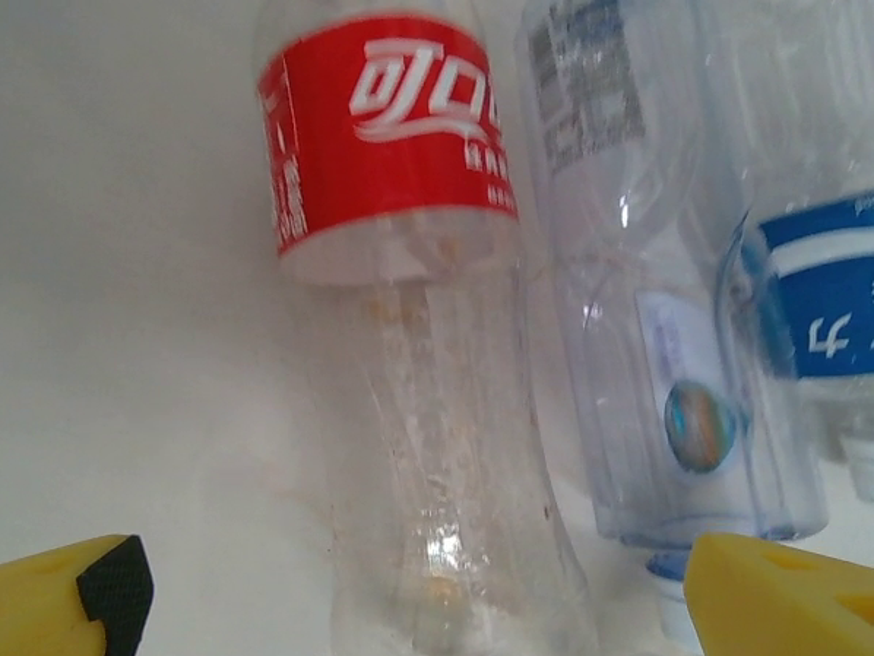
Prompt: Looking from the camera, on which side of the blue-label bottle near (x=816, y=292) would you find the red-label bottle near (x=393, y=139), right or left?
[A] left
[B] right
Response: [A] left

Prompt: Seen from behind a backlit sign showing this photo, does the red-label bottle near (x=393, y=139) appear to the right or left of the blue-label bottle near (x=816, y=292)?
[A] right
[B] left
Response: [A] right

